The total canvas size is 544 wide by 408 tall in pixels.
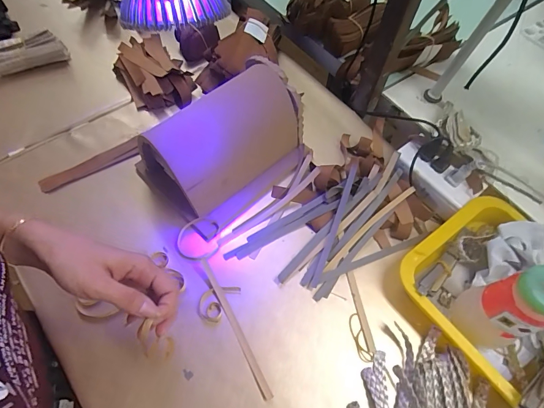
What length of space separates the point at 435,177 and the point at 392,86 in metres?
0.171

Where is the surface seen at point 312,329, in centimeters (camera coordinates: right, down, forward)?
(4.8, 14.9, 41.1)

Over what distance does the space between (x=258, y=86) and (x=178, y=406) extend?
0.390 metres

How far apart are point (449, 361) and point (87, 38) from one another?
0.755 m

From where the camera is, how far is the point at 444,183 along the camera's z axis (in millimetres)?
478

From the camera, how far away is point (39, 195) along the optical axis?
48.0 cm

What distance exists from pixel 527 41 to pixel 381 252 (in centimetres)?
50.7

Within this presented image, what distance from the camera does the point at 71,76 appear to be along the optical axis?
58.8 cm

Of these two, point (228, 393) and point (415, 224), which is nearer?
point (228, 393)

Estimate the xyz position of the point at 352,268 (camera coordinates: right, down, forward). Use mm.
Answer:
(104, 82, 446)

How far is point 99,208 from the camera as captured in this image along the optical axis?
47.5cm

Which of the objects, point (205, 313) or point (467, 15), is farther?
point (467, 15)

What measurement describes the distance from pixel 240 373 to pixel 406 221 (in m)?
0.280

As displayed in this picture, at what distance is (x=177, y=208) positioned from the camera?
0.469m

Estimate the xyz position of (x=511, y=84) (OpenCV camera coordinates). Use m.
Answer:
(0.394, -0.196, 0.570)

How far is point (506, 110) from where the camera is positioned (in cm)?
54.9

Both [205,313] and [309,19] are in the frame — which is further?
[309,19]

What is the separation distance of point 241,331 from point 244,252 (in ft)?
0.318

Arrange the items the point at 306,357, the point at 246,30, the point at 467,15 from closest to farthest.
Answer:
the point at 306,357
the point at 246,30
the point at 467,15

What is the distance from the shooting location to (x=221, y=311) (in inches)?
16.17

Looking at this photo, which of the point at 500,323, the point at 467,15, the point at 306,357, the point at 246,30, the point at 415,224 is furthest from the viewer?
the point at 467,15

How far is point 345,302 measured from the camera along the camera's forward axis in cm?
42.6

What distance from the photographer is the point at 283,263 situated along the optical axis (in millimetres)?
445
